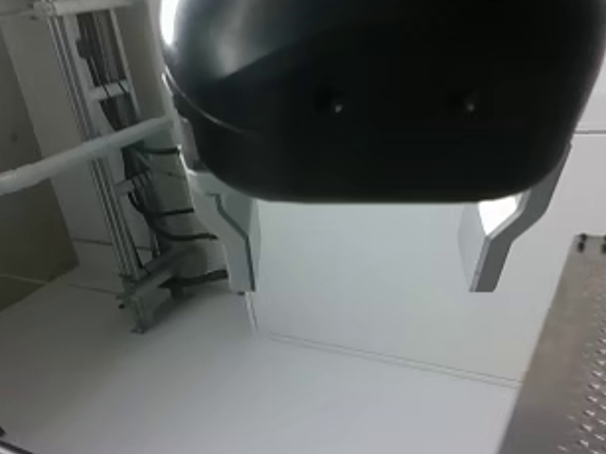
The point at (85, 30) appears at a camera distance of 183 cm.
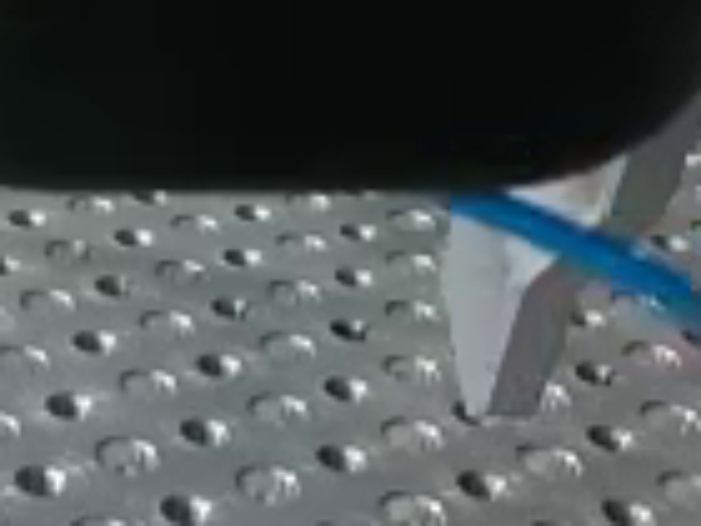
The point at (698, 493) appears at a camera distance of 23 cm.
